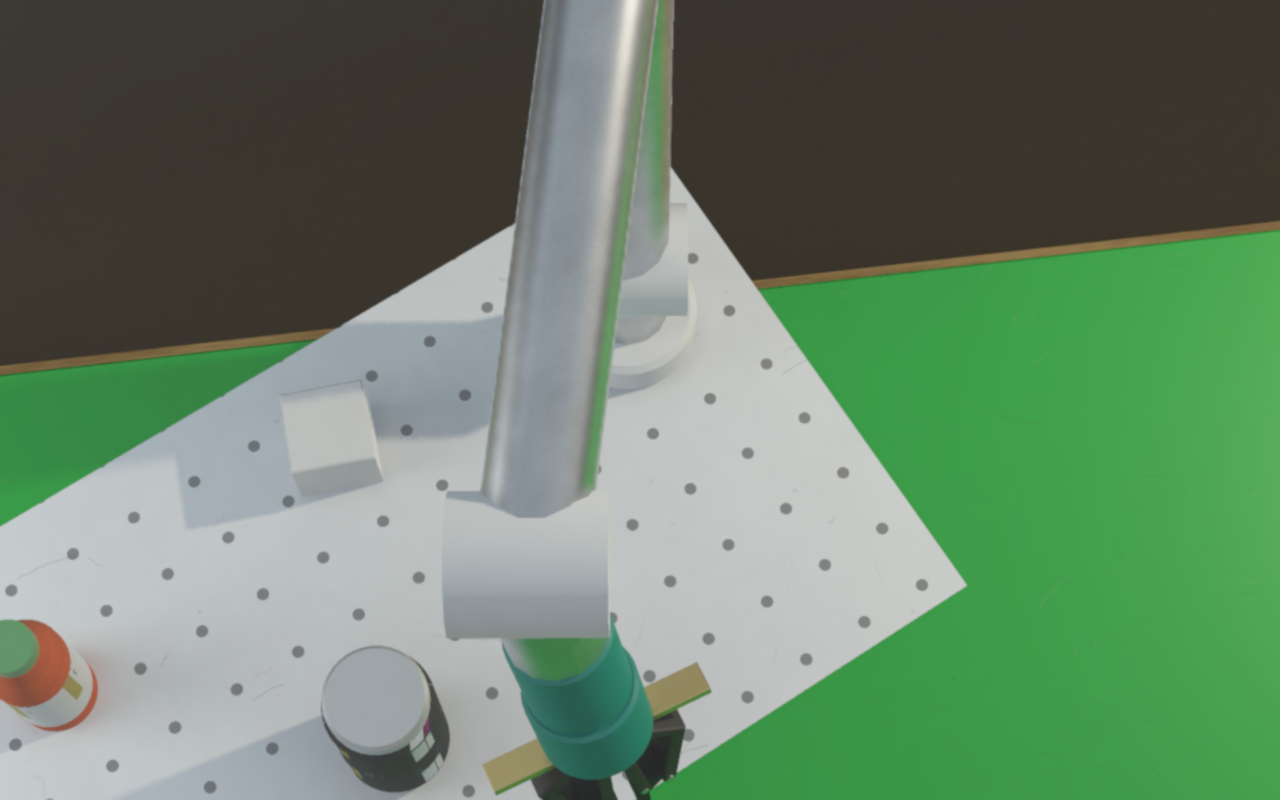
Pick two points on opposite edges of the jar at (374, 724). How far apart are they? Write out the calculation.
Actual span ~ 6.1 cm
Edges: (334, 744), (435, 694)
Span in the image = sqrt((435 - 334)**2 + (744 - 694)**2) = 113 px
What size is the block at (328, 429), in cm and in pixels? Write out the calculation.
Actual span ~ 6.5 cm
Edges: (321, 387), (340, 489)
Span in the image = sqrt((340 - 321)**2 + (489 - 387)**2) = 104 px
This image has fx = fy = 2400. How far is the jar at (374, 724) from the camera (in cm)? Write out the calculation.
Depth = focal length * actual span / span in the image = 2400 * 6.1 / 113 = 129.6 cm
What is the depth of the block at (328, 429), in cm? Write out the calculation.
Depth = focal length * actual span / span in the image = 2400 * 6.5 / 104 = 150.0 cm
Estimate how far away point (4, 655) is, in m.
1.312
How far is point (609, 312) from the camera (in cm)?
104.9
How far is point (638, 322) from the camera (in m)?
1.429
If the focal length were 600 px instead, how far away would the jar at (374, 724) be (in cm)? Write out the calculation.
Depth = focal length * actual span / span in the image = 600 * 6.1 / 113 = 32.4 cm
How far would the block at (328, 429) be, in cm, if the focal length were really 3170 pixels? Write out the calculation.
Depth = focal length * actual span / span in the image = 3170 * 6.5 / 104 = 198.1 cm
